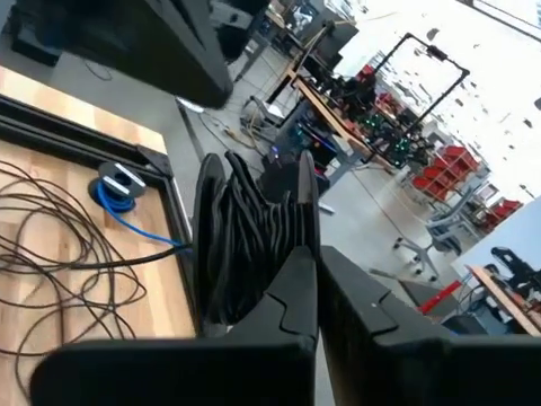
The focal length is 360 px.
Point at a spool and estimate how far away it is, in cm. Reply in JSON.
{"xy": [122, 184], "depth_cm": 49.8}
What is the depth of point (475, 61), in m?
4.61
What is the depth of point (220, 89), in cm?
13.9
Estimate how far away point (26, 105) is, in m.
0.49
